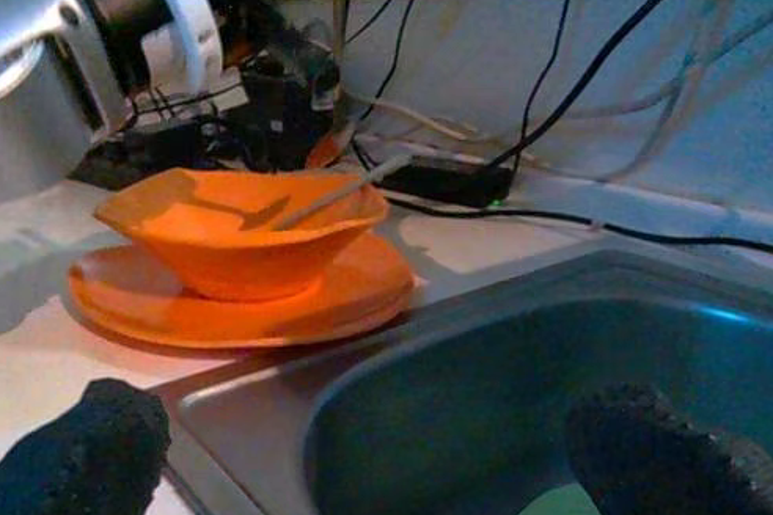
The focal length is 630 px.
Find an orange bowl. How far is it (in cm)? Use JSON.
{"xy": [201, 222], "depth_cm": 47.7}
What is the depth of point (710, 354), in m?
0.418
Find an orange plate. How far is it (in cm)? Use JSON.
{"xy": [124, 292], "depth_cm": 42.3}
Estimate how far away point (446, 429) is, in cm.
41.2
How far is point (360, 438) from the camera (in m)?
0.361
